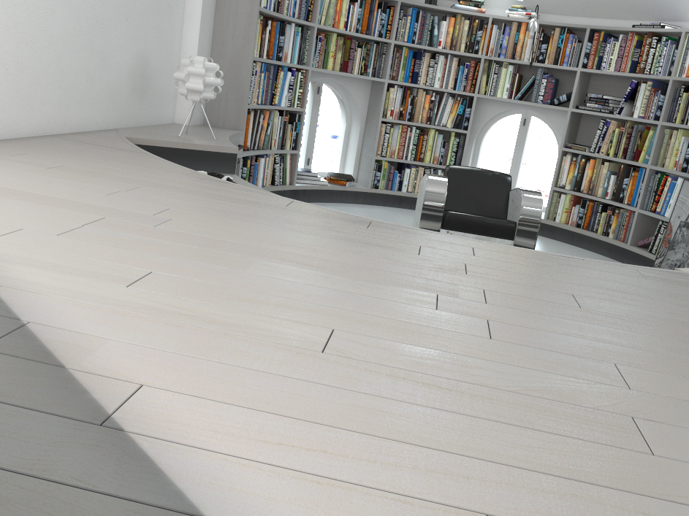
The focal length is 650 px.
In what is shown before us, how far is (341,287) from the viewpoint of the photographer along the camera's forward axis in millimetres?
1666

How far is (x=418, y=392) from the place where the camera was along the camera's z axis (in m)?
1.16

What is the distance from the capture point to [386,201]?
6.76 metres

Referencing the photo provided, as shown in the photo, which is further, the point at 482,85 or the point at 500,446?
the point at 482,85

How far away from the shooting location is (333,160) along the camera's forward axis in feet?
89.3

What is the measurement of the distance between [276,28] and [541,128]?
26600 millimetres

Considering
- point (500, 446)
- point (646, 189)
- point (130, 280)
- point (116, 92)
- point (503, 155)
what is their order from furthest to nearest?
1. point (503, 155)
2. point (646, 189)
3. point (116, 92)
4. point (130, 280)
5. point (500, 446)

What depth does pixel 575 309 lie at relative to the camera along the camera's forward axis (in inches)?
70.7

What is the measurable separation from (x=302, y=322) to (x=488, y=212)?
145 inches

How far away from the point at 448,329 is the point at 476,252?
0.85 meters

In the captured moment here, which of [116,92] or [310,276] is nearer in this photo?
[310,276]

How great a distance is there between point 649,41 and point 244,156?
3670mm

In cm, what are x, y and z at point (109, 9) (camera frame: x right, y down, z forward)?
(-137, -146, 374)

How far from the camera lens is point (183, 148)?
3956mm

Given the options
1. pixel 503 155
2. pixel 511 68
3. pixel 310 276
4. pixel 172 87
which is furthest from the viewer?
pixel 503 155

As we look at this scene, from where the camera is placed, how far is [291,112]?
603cm

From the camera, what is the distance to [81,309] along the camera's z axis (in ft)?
4.22

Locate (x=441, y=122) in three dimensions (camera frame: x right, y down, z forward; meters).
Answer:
(1.00, -1.40, 6.63)

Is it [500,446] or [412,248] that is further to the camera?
[412,248]

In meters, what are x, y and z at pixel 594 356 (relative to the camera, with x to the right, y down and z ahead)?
(0.56, 0.22, 1.47)

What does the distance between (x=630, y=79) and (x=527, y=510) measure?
239 inches

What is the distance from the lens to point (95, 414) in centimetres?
94

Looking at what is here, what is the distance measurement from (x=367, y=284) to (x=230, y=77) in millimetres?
3793
